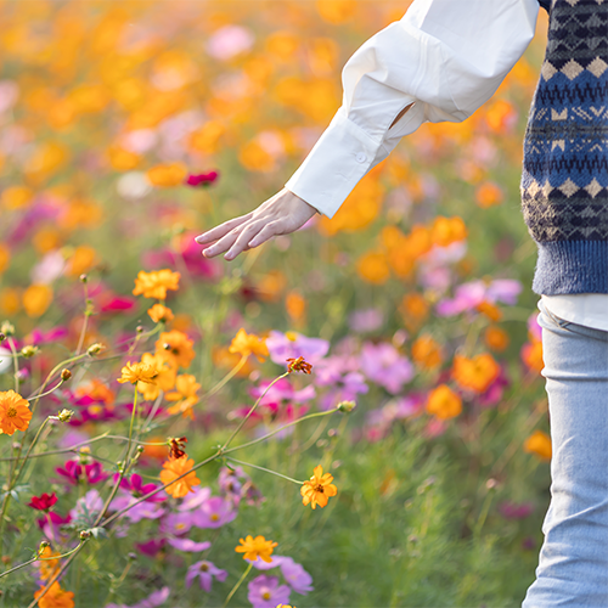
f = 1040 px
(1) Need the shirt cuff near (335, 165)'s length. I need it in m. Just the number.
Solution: 0.12
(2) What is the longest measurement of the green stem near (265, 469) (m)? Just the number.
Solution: 0.10
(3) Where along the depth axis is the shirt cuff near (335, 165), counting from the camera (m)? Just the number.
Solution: 1.39
